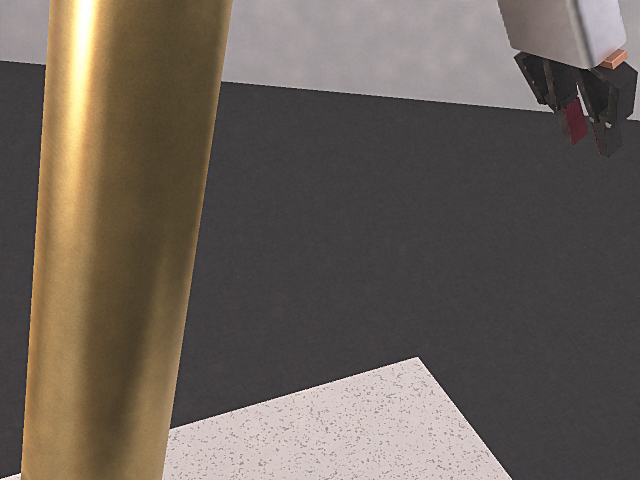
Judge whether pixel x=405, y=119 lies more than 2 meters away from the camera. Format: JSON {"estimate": true}
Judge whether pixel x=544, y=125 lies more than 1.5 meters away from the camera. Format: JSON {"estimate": true}
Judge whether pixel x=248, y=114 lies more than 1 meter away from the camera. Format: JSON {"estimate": true}
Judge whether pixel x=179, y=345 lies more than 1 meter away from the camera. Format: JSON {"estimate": false}
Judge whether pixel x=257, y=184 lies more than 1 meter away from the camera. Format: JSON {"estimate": true}
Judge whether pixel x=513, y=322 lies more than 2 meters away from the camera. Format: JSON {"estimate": true}
